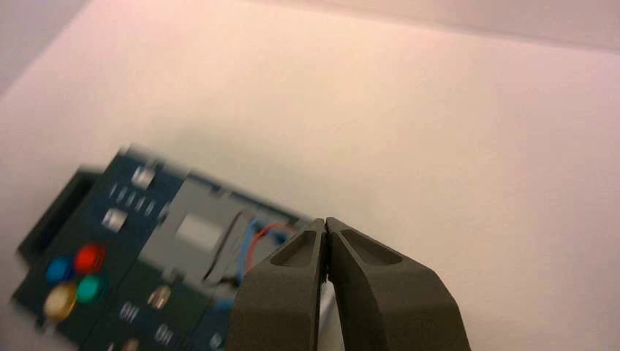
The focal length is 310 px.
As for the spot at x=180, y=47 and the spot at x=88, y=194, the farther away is the spot at x=180, y=47.
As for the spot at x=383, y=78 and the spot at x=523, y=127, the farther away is the spot at x=383, y=78.
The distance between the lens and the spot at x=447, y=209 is 40 cm.
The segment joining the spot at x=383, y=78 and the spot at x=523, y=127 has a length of 21 cm.
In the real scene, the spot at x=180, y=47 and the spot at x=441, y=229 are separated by 55 cm, point to point.
